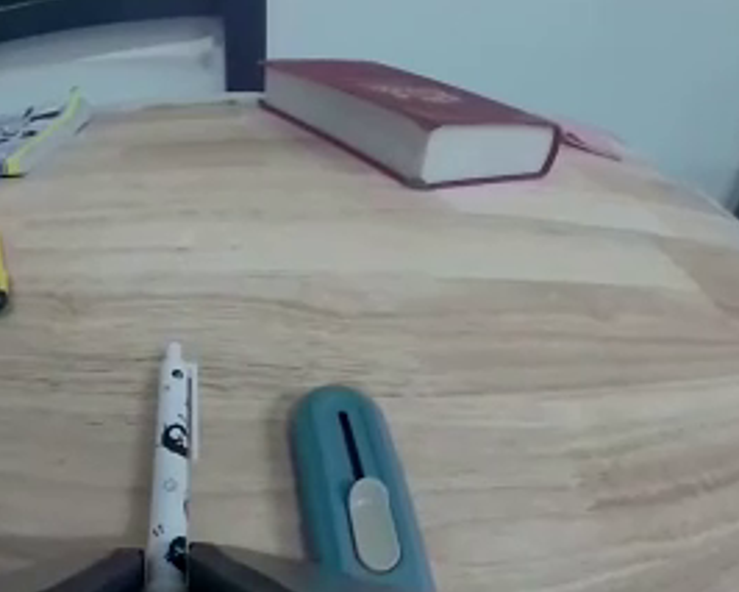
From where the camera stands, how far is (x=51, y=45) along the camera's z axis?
63.9 centimetres

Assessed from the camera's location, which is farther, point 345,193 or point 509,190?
point 509,190

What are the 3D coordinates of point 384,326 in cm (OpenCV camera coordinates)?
(0.7, 1.3, 19.8)

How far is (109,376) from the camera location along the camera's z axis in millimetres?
136

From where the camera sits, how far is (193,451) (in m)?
0.122

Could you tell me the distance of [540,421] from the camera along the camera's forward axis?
0.176 m

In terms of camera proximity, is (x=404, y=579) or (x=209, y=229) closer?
(x=404, y=579)

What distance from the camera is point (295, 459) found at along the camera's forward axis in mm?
132

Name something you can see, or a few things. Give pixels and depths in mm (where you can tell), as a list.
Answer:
- wooden desk (612, 384)
- white pen (170, 443): 113 mm

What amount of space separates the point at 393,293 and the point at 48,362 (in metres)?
0.165

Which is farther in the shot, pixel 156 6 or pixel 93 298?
pixel 156 6

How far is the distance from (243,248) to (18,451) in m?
0.157

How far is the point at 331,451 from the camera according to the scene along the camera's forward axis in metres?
0.124

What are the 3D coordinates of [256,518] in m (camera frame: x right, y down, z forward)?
(-0.028, 0.066, 0.112)

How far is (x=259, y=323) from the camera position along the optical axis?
0.181 m

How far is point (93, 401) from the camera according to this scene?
0.125 m

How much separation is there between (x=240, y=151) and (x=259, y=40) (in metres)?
0.523

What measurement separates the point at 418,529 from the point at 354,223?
19.4 centimetres
